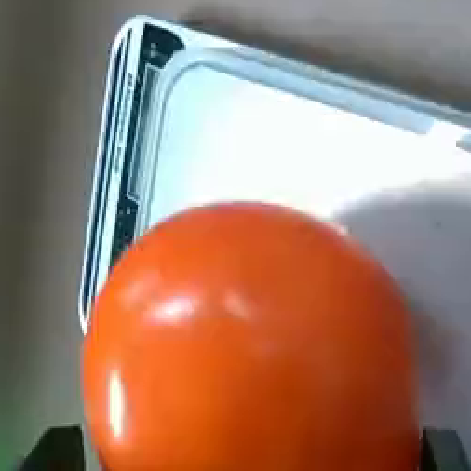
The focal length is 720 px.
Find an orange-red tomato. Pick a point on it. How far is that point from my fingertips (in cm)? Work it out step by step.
Where the fingertips would meet: at (255, 447), depth ~ 15.6 cm
Orange-red tomato: at (248, 376), depth ~ 12.6 cm
Forward = object depth - fingertip depth = 12.6 - 15.6 = -3.0 cm
Right of the fingertips ~ 0.0 cm
Down from the fingertips ~ -2.3 cm
Distance = sqrt(forward**2 + right**2 + down**2) = sqrt((-3.0)**2 + 0.0**2 + (-2.3)**2) = 3.8 cm
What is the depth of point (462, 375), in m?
0.180
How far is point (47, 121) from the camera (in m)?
0.360
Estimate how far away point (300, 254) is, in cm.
14.0
